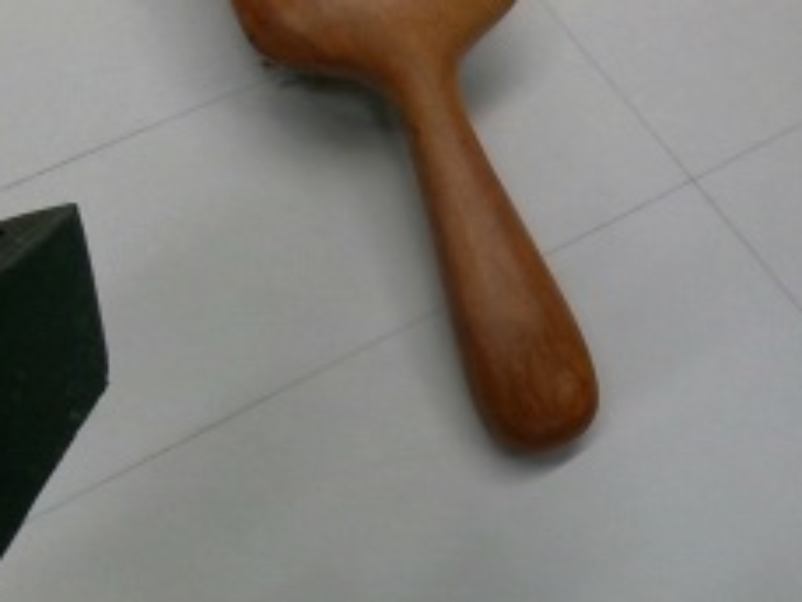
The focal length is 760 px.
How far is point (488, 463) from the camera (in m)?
0.185
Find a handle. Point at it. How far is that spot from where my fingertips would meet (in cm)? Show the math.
Where the fingertips would meet: at (447, 272), depth: about 10.8 cm
Handle: at (523, 351), depth: about 17.7 cm
Ahead = object depth - fingertip depth = 17.7 - 10.8 = 6.9 cm
Right of the fingertips: about 2.1 cm
Down from the fingertips: about 1.5 cm
Total distance = sqrt(ahead^2 + right^2 + down^2) = sqrt(6.9^2 + 2.1^2 + 1.5^2) = 7.4 cm
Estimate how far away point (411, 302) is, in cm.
20.2
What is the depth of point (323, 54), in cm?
19.9
